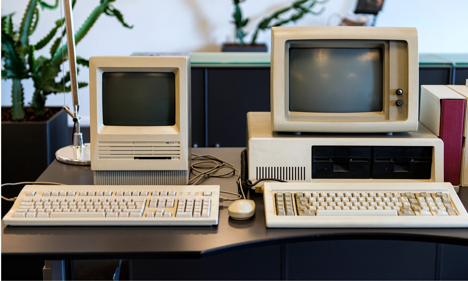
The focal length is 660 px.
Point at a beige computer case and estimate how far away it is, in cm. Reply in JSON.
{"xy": [302, 145], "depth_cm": 169.0}
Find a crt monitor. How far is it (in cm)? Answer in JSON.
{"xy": [344, 79], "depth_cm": 173.6}
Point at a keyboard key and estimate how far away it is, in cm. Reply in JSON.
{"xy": [356, 213], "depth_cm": 152.3}
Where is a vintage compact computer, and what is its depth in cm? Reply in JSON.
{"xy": [140, 120], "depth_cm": 170.5}
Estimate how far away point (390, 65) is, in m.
1.706
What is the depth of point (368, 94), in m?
1.745
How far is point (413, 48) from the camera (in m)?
1.680
